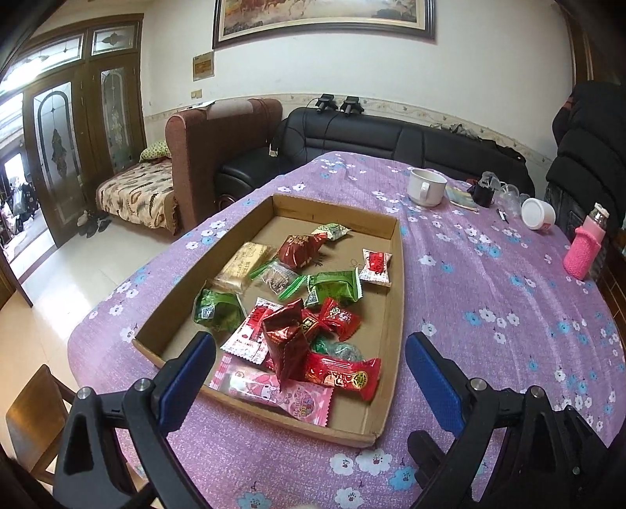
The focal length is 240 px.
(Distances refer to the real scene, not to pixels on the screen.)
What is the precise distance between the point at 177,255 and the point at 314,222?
0.21 meters

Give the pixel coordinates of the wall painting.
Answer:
(324, 17)

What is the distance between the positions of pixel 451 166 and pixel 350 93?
90.2 cm

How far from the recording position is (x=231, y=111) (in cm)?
120.7

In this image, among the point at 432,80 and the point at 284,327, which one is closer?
the point at 284,327

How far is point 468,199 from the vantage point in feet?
1.73

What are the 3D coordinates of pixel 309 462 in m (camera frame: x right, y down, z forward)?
(-0.001, 0.141, 0.129)

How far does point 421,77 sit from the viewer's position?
117.3cm

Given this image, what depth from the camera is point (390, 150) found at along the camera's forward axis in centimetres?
137.5

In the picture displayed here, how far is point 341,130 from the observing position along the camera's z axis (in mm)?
1422

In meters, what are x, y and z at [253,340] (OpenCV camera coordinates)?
(-0.049, 0.064, 0.197)

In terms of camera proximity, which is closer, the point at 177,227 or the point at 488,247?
the point at 488,247

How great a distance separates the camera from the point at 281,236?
34.8cm

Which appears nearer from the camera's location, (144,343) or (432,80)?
(144,343)

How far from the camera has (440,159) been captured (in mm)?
1269

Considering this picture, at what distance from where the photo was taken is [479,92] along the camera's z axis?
103.9 cm

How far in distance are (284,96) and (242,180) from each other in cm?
98.7

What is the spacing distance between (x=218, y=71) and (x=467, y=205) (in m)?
2.39
